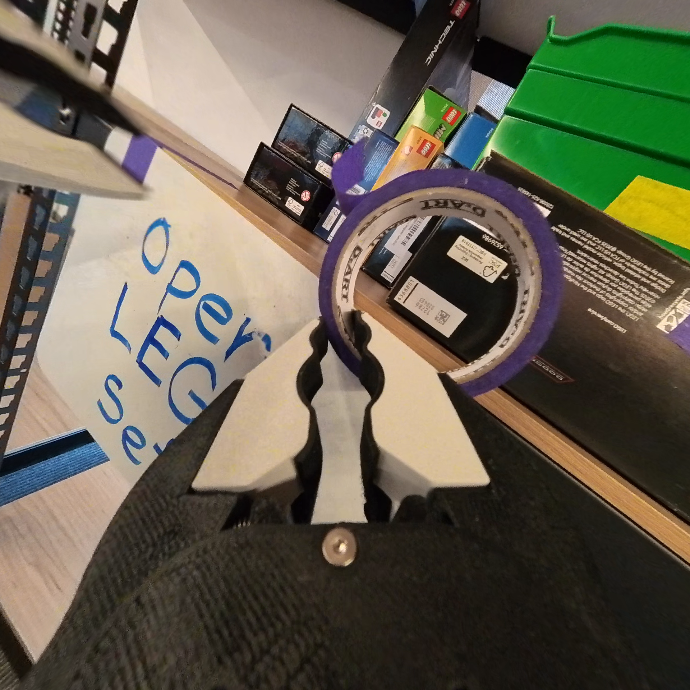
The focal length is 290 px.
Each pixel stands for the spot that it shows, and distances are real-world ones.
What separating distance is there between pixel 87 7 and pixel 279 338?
27.3 centimetres

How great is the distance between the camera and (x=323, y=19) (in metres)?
0.73

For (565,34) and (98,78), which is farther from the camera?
(565,34)

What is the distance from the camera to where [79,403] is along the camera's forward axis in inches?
9.72

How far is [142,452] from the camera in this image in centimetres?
22.4

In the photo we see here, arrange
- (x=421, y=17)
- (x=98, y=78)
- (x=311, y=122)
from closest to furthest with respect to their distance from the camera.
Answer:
1. (x=98, y=78)
2. (x=311, y=122)
3. (x=421, y=17)

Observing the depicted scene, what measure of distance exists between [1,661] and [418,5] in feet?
4.15

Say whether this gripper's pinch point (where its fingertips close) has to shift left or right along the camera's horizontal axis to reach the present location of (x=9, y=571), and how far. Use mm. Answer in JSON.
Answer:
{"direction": "left", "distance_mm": 444}

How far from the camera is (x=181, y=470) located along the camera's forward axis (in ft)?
0.22

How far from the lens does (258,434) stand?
0.248ft

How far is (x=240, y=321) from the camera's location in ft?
0.60

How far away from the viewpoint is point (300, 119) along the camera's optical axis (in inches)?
14.54

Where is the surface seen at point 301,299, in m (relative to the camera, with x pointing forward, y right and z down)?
(0.166, -0.025, -0.026)

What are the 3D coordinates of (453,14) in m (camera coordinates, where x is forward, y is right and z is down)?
(0.415, 0.155, -0.474)

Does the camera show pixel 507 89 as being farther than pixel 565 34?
Yes

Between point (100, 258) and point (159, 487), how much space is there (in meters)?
0.24

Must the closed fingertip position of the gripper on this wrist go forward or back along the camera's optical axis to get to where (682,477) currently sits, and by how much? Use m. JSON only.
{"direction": "back", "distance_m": 0.019}

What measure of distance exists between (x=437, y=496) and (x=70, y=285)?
1.019 ft

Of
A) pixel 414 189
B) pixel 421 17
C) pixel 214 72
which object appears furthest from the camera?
pixel 214 72

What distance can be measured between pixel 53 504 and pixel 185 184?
582 mm

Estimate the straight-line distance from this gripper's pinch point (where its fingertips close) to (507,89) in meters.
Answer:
0.80

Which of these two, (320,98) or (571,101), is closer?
(571,101)

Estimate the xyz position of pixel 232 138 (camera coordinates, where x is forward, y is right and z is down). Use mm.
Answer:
(868, -338, -620)

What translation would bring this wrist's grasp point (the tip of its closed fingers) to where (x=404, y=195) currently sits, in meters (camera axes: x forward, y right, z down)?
(-0.035, 0.026, -0.048)

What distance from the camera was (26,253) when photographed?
0.26 m

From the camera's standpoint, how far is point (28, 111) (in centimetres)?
22.6

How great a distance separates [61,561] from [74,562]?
1.5 cm
